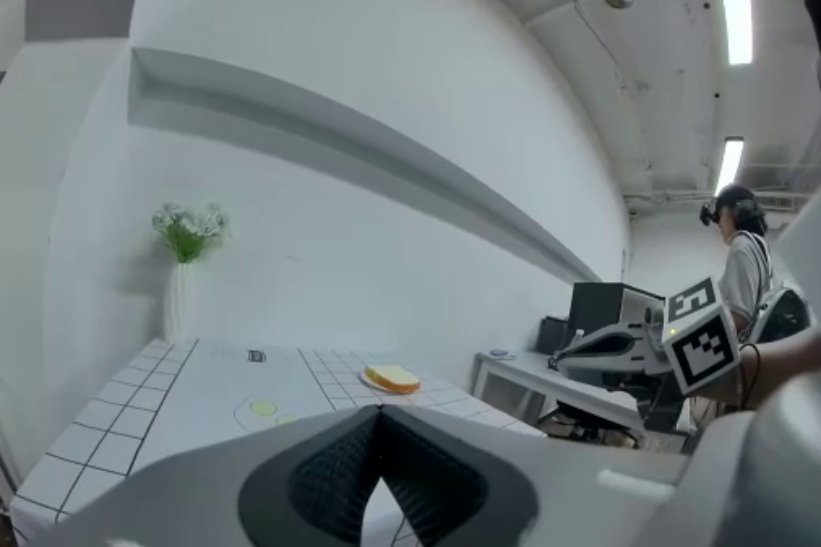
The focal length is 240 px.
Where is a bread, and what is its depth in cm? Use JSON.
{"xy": [395, 379], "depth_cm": 59.5}
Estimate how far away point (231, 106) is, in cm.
55.3
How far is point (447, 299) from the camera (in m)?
1.05
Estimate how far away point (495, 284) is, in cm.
121.8
